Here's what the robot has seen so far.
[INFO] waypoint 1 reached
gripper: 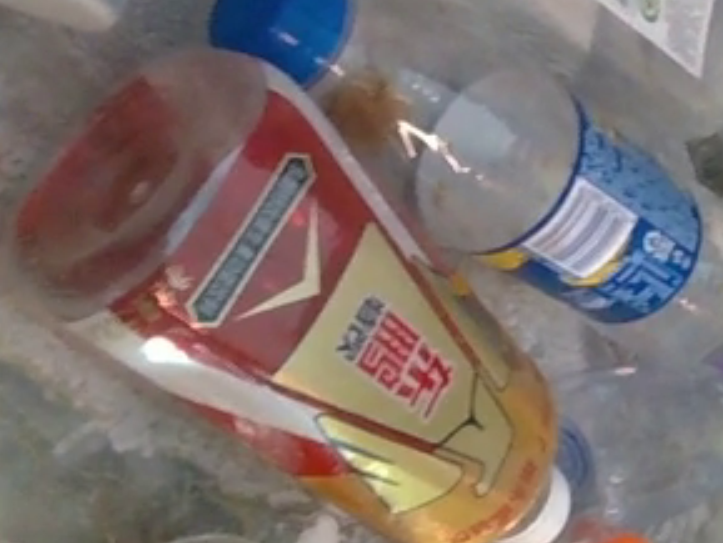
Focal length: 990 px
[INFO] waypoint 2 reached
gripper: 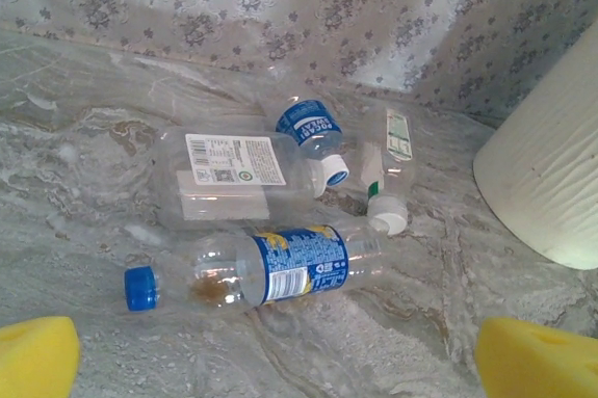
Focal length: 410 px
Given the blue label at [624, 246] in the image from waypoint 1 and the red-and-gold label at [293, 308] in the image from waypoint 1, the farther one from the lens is the blue label.
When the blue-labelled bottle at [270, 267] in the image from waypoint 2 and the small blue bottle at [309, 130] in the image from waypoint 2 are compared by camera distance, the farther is the small blue bottle.
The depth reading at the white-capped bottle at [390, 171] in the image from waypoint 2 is 45 cm.
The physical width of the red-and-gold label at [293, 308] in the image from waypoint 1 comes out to 6 cm.
